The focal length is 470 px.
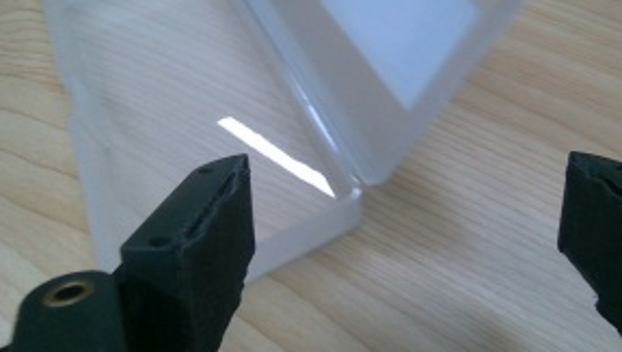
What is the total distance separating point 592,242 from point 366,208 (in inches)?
3.01

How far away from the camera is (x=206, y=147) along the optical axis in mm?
171

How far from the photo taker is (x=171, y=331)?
0.234 ft

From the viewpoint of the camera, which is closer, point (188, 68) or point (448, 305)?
point (448, 305)

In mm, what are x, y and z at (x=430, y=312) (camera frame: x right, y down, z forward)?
(34, 38, 130)

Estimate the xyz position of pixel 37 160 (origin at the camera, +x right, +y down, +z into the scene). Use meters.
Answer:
(-0.097, -0.006, 0.180)

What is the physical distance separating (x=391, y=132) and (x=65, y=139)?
0.120 m

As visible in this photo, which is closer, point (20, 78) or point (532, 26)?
point (532, 26)

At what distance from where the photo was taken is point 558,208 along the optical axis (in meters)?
0.139

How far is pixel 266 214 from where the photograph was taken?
15.4 cm

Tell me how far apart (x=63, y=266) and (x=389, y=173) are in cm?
10.6

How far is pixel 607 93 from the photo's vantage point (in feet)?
0.519

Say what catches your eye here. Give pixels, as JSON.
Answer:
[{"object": "white label", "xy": [398, 7]}]

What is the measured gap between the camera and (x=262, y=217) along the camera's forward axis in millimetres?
154

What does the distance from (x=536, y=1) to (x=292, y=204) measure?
0.447 ft

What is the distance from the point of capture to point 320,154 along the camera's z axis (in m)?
0.163

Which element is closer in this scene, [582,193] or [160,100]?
[582,193]

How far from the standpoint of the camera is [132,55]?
20.3 centimetres
